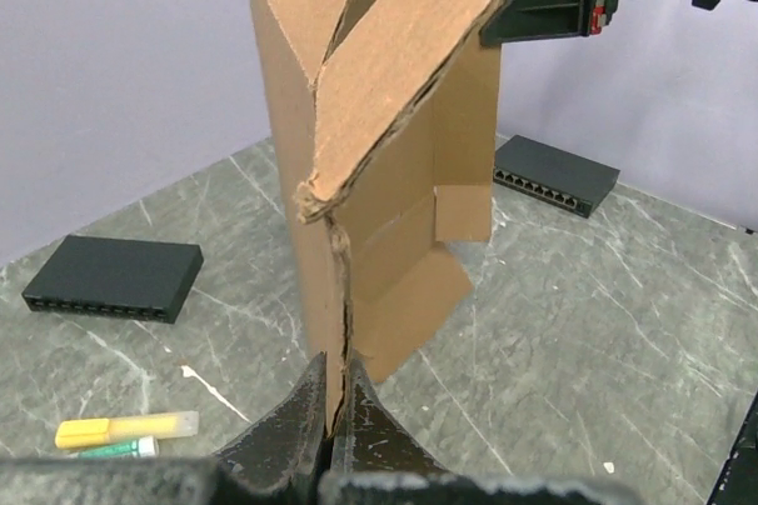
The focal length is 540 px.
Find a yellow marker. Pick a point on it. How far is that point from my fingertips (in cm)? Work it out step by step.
Where the fingertips would meet: at (341, 366), depth ≈ 14.9 cm
Yellow marker: at (83, 431), depth ≈ 44.9 cm
Forward = object depth - fingertip depth = 44.9 - 14.9 = 30.0 cm
Right of the fingertips ≈ -22.9 cm
Down from the fingertips ≈ 9.0 cm
Distance = sqrt(forward^2 + right^2 + down^2) = sqrt(30.0^2 + (-22.9)^2 + 9.0^2) = 38.8 cm
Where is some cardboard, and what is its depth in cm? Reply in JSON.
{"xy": [370, 255], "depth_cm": 49.8}
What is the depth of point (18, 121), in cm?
56.9
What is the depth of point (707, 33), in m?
0.65
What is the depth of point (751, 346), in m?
0.55
